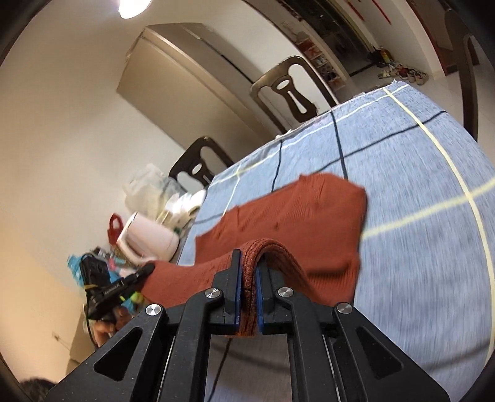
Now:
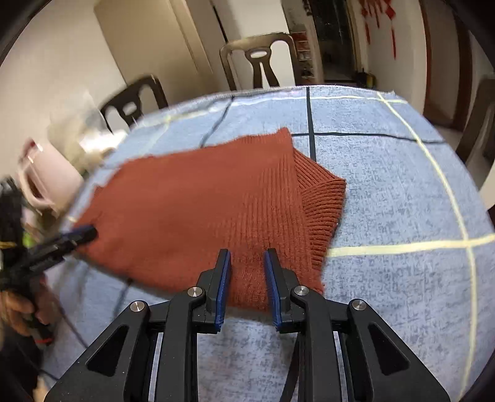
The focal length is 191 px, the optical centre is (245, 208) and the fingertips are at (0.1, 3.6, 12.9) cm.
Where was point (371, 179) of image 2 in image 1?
[384, 178]
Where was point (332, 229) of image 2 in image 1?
[359, 223]
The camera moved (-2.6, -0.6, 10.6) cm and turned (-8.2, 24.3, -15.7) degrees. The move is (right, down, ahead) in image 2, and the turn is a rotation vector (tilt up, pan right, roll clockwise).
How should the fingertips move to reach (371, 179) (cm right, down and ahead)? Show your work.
Match in image 1: (384, 178)
Lens distortion: too large to triangulate
Depth ≈ 15.4 cm
Right of the camera ≈ 12.1 cm
Down from the camera ≈ -2.8 cm
Offset = (right, down, depth) - fingertips = (12.1, -2.8, 15.4) - (0.1, 3.6, 12.9) = (12.0, -6.4, 2.5) cm
Between the fingers? no
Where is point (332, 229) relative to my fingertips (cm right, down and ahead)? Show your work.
Match in image 1: (359, 223)
Lens distortion: too large to triangulate
Depth ≈ 12.7 cm
Right of the camera ≈ 6.2 cm
Down from the camera ≈ 1.6 cm
Offset = (right, down, depth) - fingertips = (6.2, 1.6, 12.7) - (0.1, 3.6, 12.9) = (6.1, -2.0, -0.2) cm
Between the fingers? no
